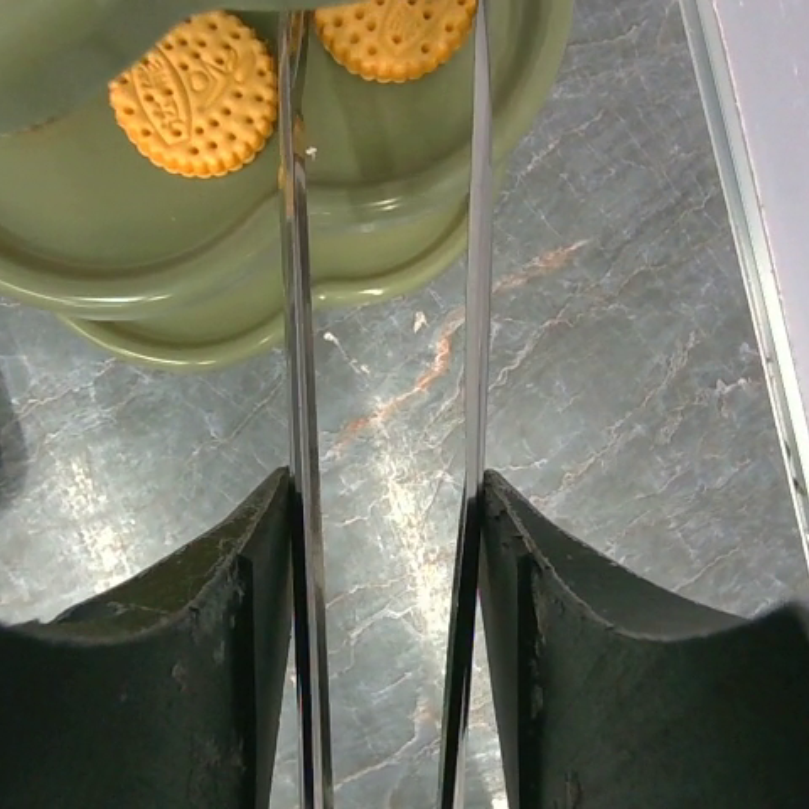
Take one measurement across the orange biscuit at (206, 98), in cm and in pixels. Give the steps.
Actual size ≈ 4.7 cm
Endpoints: (144, 154), (265, 47)
Size in pixels = √((265 − 144)² + (154 − 47)²) = 162 px
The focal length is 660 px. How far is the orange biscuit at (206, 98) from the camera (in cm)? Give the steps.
Depth = focal length × actual size / size in pixels = 660 × 4.7 / 162 = 19.1 cm
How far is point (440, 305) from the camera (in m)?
0.353
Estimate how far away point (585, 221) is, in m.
0.358
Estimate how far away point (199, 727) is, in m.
0.068
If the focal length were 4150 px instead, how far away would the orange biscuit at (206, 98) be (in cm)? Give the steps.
Depth = focal length × actual size / size in pixels = 4150 × 4.7 / 162 = 120.4 cm
